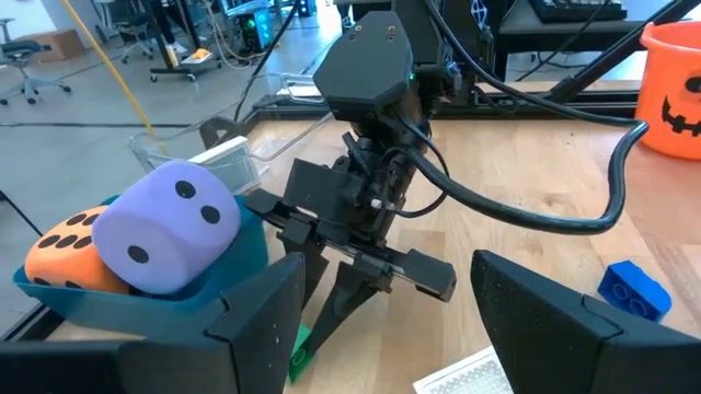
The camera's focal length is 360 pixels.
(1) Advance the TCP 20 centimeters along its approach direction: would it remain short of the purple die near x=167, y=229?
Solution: no
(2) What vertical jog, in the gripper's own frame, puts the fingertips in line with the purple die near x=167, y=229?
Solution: It's 4.7 centimeters down.
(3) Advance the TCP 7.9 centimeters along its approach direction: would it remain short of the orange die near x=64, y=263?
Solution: yes
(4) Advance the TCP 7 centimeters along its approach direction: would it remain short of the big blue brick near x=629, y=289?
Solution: yes
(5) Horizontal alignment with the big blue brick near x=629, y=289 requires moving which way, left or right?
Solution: From what I can see, right.
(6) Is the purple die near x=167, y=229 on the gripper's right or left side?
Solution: My answer: left.
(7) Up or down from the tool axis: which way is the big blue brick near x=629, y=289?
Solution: The gripper should go down.
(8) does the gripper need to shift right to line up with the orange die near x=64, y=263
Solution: no
